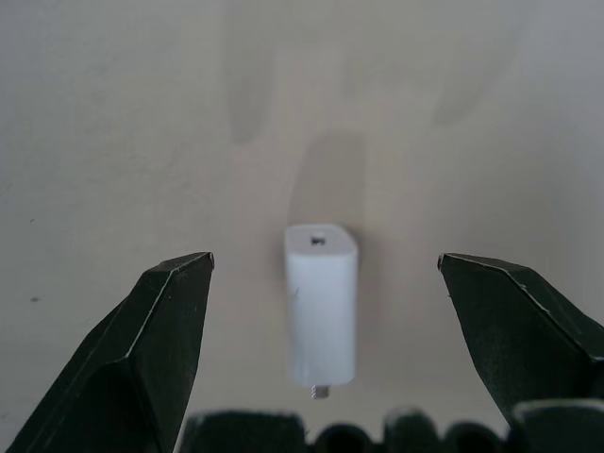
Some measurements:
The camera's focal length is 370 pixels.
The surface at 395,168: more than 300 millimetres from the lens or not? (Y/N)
N
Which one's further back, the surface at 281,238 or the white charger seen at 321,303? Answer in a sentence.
Between the white charger seen at 321,303 and the surface at 281,238, the one that lies farther from the camera is the surface at 281,238.
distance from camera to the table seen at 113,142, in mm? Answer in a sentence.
From the lens, the table seen at 113,142 is about 141 millimetres away.
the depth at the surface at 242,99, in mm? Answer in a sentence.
Along the camera's viewing axis, the surface at 242,99 is 142 millimetres out.
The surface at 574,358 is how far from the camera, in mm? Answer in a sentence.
The distance from the camera to the surface at 574,358 is 60 millimetres.
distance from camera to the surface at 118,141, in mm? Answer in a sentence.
From the lens, the surface at 118,141 is about 141 millimetres away.
